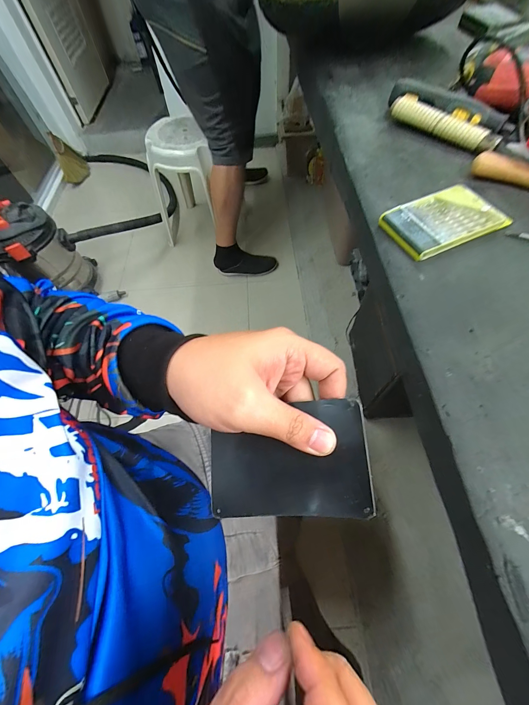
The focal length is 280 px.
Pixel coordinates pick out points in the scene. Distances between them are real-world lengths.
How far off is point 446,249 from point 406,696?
984 millimetres

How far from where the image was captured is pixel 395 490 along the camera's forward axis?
83.5 cm

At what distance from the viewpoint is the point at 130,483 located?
234mm

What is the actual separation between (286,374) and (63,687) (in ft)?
0.662

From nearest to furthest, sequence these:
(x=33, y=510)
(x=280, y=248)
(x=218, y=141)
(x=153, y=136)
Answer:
(x=33, y=510) → (x=218, y=141) → (x=153, y=136) → (x=280, y=248)

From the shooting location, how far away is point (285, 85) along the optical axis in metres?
1.368

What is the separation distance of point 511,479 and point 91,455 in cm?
30.5

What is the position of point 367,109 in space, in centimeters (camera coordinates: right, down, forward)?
(17.2, -40.6, 47.7)

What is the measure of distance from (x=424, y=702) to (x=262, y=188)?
2045 mm

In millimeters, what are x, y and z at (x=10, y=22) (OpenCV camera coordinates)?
(-1362, -1768, 1510)

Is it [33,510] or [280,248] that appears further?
[280,248]

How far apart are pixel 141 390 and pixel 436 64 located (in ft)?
2.689

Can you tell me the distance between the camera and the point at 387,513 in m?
0.814

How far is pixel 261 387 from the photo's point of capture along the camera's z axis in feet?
0.525

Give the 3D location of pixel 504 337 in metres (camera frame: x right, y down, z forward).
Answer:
(0.222, -0.013, 0.262)

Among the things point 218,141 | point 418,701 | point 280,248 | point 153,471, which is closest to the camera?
point 153,471

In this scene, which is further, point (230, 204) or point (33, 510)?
point (230, 204)

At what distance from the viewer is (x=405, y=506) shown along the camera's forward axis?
0.802 metres

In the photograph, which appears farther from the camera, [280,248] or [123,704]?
[280,248]

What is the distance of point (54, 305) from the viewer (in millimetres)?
251

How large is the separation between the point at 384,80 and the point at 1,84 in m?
2.217

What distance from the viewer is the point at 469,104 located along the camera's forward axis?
0.402 metres

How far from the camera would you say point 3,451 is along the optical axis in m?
0.155
